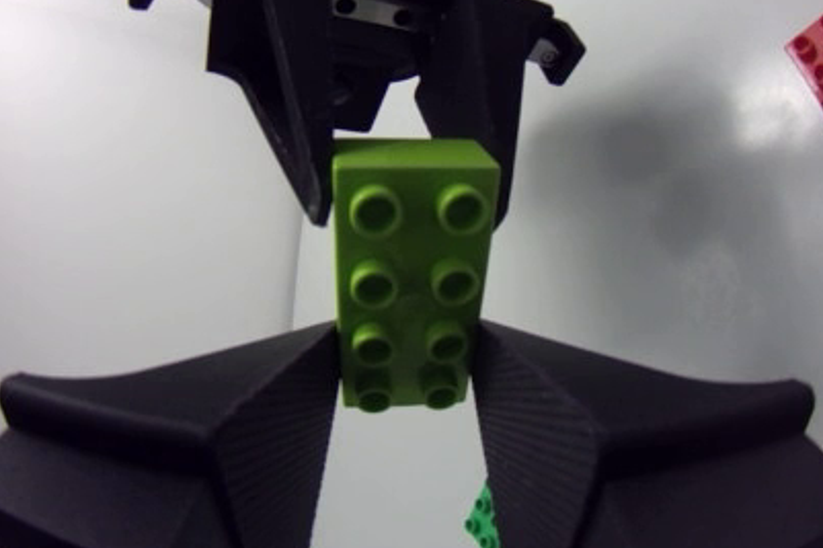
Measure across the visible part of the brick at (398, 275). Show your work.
True size ~ 3.1 cm
Opposite edges: (335, 275), (483, 275)
Size in pixels = 483 - 335 = 148 px
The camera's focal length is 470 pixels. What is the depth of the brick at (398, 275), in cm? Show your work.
Distance = focal length * true size / size in pixels = 470 * 3.1 / 148 = 9.8 cm
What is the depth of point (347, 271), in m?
0.096
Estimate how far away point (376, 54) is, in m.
0.169
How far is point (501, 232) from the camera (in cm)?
30.2
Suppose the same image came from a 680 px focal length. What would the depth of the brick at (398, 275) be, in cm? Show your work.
Distance = focal length * true size / size in pixels = 680 * 3.1 / 148 = 14.2 cm
